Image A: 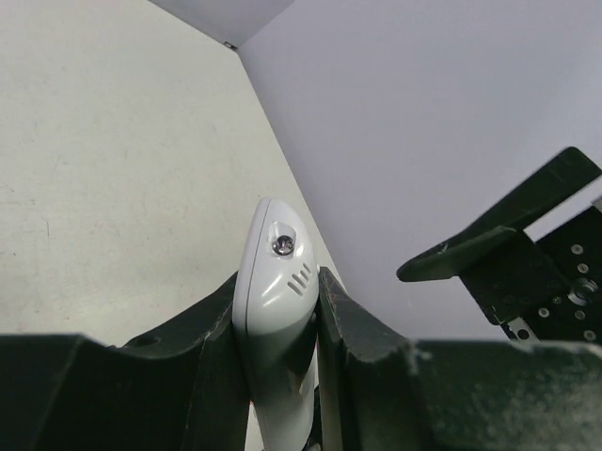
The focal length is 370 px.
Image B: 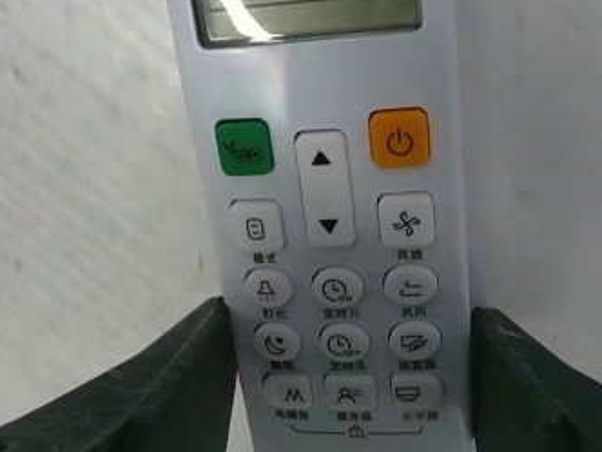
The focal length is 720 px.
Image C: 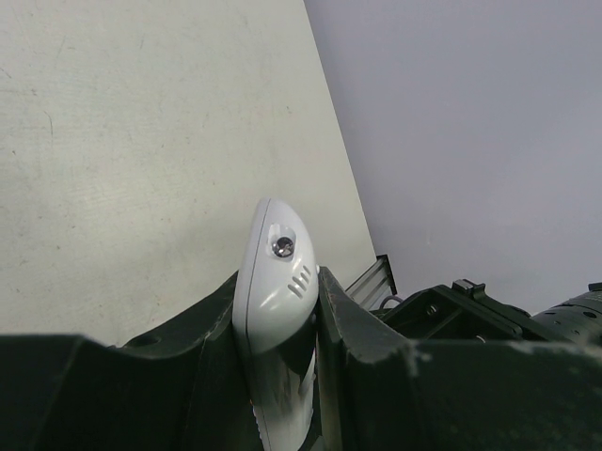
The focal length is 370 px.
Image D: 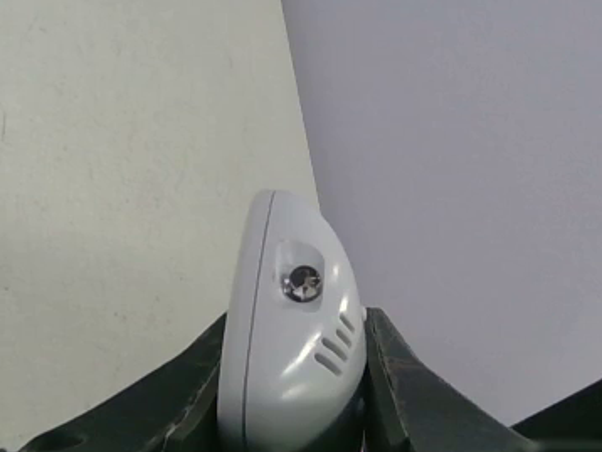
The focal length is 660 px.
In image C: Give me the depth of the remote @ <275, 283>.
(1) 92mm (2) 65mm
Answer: 1
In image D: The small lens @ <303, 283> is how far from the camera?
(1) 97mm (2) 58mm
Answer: 1
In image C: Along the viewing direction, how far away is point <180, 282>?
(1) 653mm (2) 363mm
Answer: 2
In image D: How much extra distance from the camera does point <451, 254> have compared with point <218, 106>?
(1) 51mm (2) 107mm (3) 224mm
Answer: 3
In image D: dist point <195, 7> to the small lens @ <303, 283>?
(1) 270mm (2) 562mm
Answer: 2
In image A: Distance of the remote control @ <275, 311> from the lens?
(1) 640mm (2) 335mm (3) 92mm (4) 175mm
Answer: 3
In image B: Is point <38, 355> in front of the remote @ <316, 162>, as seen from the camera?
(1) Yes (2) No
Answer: 2
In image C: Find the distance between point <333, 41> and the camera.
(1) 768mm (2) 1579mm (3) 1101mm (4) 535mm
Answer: 1
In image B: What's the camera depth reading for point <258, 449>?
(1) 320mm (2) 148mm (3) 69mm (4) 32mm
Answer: 2
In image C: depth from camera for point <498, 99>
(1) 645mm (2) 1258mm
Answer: 1
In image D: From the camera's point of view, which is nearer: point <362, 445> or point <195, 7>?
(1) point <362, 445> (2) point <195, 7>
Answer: 1
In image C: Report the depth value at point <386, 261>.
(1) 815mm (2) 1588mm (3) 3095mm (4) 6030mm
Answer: 1
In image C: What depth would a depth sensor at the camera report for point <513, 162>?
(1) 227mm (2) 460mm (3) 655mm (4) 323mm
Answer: 3
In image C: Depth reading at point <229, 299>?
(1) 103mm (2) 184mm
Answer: 1
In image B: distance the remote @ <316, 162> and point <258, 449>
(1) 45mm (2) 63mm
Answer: 2
